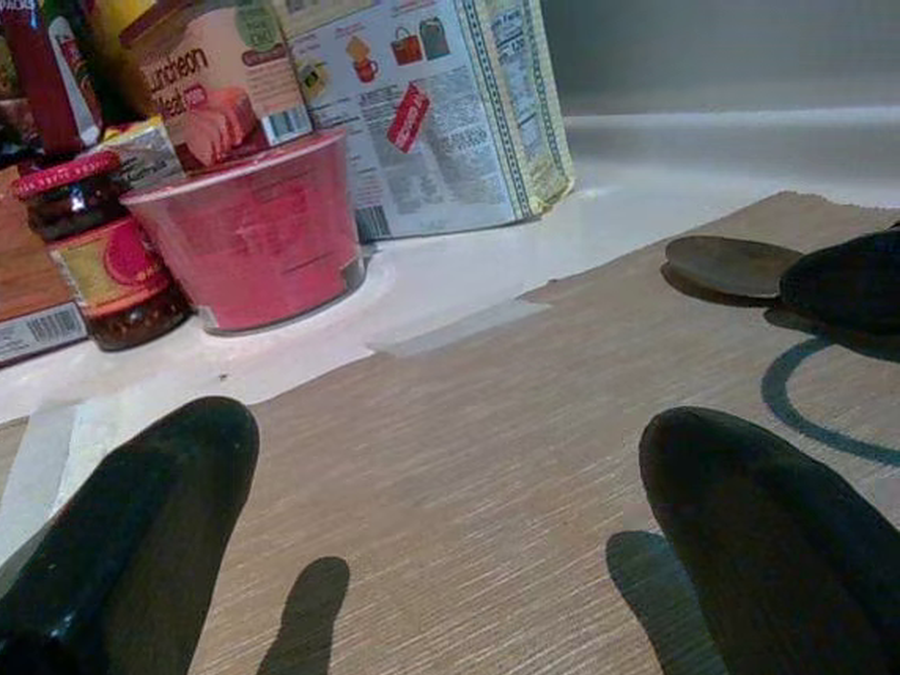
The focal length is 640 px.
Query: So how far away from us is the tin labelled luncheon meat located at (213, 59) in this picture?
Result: about 29.6 cm
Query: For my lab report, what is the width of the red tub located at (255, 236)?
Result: about 10.3 cm
